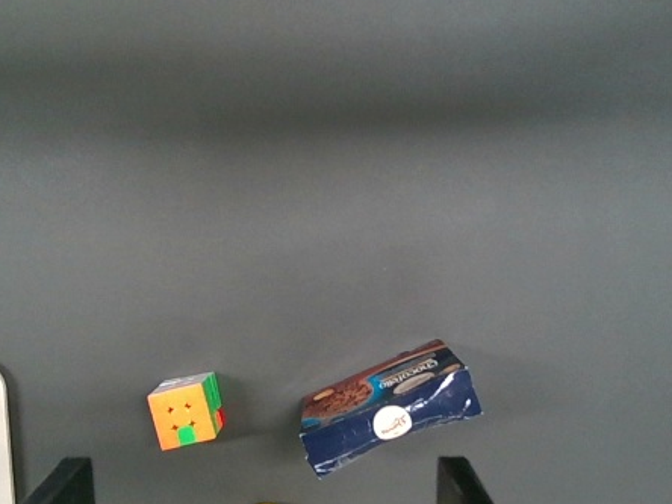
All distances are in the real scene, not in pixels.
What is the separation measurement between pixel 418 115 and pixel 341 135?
8.1cm

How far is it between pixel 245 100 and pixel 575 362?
43.1 centimetres

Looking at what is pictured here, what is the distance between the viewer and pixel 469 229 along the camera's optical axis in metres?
0.624

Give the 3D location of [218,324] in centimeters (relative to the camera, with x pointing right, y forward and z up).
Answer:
(-12.2, 61.7, -7.6)

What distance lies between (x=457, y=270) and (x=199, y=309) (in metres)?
0.270

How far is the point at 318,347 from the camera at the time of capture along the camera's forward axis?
0.624 m

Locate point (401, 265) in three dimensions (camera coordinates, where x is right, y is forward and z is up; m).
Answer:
(0.067, 0.623, -0.014)

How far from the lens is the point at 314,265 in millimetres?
620

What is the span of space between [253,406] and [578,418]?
33.6 cm

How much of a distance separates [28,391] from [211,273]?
0.762 ft

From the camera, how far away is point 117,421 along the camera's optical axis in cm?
61.8

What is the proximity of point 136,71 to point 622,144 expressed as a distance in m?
0.497

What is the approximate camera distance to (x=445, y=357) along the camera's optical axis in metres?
0.558

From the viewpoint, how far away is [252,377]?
0.621 m

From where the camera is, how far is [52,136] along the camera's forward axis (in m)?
0.605

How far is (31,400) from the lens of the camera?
0.616m

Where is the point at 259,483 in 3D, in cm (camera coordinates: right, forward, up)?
(-8.0, 62.4, -24.4)

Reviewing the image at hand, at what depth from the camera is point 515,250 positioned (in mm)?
626
